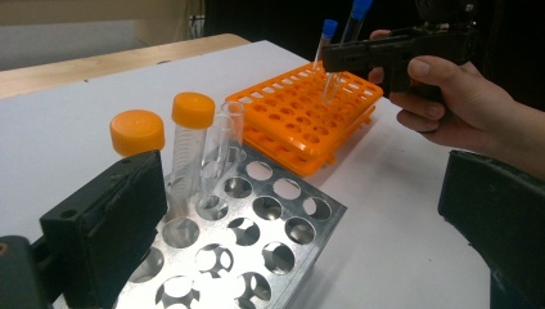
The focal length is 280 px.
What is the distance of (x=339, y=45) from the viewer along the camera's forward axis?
0.901 feet

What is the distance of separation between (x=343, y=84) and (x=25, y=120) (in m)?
0.389

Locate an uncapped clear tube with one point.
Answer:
[229,131]

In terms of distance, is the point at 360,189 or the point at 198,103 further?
the point at 360,189

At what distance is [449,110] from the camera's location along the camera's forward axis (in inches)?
11.24

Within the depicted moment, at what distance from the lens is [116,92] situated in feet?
1.166

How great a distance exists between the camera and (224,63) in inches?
19.30

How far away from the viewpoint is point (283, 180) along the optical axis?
19.8 centimetres

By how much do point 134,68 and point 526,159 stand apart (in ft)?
1.715

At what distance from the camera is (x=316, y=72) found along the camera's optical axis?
16.79 inches

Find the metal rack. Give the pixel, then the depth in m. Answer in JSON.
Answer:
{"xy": [276, 237], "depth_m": 0.157}

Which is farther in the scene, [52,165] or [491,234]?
[52,165]

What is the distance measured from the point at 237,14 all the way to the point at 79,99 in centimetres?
123.8

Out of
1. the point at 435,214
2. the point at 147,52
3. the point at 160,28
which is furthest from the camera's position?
the point at 160,28

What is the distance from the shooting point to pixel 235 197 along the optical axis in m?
0.173

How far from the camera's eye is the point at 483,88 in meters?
0.251

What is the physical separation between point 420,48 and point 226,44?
46.3 centimetres

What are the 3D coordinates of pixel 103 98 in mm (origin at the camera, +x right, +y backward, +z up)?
(-206, -339, 68)

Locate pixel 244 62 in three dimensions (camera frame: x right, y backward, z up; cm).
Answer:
(-5.1, -51.6, 17.0)
